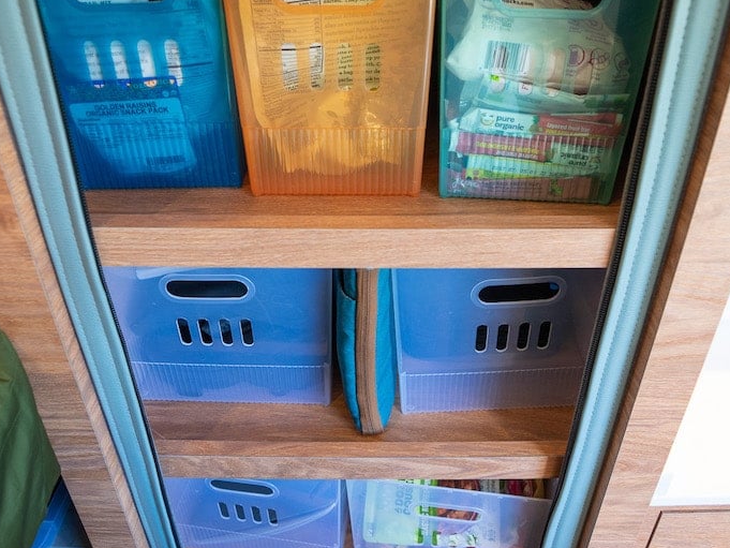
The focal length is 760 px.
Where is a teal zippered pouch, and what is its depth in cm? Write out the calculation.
Location: (367, 346)
Opposite edges: (361, 269), (372, 432)
Apparent span = √((372 − 361)² + (432 − 269)²) = 163 px
Real span ≈ 16.0 cm
Distance from the camera = focal length × real span ÷ apparent span = 760 × 16.0 ÷ 163 = 74.6 cm
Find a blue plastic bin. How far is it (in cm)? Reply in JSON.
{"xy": [137, 48], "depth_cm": 62.3}
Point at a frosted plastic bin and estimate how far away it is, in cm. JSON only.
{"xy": [542, 52], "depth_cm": 61.6}
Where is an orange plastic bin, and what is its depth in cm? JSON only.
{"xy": [330, 48], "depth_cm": 61.2}
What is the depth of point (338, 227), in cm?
62.9
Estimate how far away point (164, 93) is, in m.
0.643
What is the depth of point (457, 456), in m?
0.783
